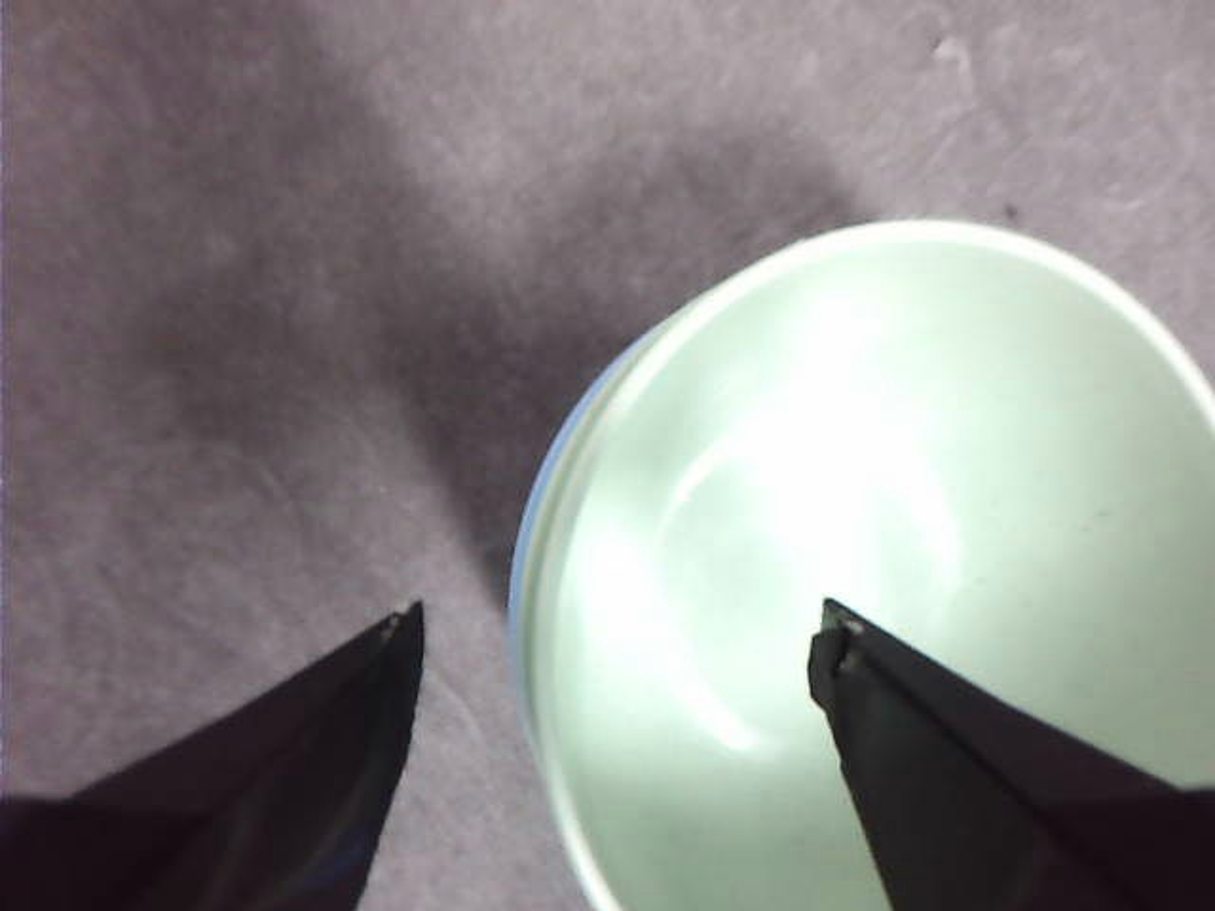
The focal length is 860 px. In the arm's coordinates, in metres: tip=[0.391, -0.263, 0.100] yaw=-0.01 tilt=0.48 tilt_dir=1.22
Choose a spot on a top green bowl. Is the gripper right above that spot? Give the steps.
Top green bowl: pixel (872, 534)
Spot straight below the gripper: (578, 603)
Gap right in the image ≈ 0.078 m
Gap up in the image ≈ 0.014 m
Image right, in the arm's axes = (cos(yaw), sin(yaw)) = (cos(-0.01), sin(-0.01)) = (1.000, -0.010)
Image up, in the arm's axes = (-sin(yaw), cos(yaw)) = (0.010, 1.000)
Move = gap right * image right + gap up * image up = 0.078 * (1.000, -0.010) + 0.014 * (0.010, 1.000) = (0.078, 0.013) m
Goal = tip + move = (0.391, -0.263) + (0.078, 0.013) = (0.469, -0.250) m
Distance to move = sqrt(0.078^2 + 0.013^2) = 0.079 m
Lined up (within 0.02 m)? 0.079 >= 0.02, so no
